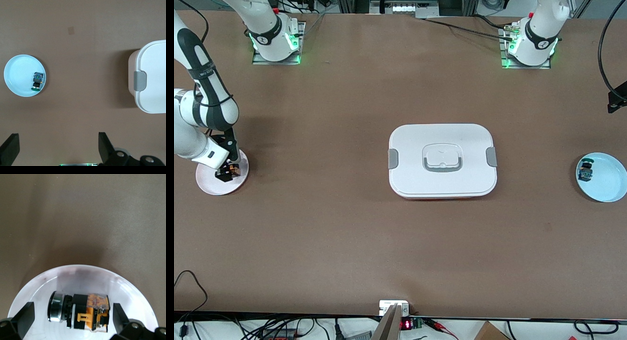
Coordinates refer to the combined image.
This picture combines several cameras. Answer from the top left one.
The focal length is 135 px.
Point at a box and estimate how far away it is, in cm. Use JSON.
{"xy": [160, 69], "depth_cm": 40.6}
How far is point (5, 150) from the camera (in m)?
0.12
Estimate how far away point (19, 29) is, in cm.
55.4
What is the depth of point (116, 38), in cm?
54.3
